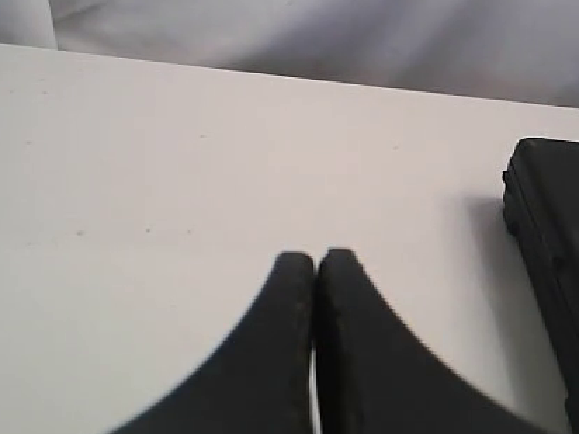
(1) Checking: how far is point (395, 278) from point (207, 236)? (Unit: millimeters) Tell me briefly.
Solution: The distance is about 123 mm.
(2) Please tell me the depth of point (152, 190) as seen from the camera. (Unit: millimeters) Tell me briefly.
Solution: About 492 mm from the camera.
(3) I'd like to know the distance between point (397, 21) and point (152, 190). (Unit: millimeters) Tell me briefly.
Solution: That's roughly 419 mm.
(4) Which would the camera see as farther away: point (207, 236) or point (474, 353)? Tell me briefly.
Solution: Point (207, 236), I'd say.
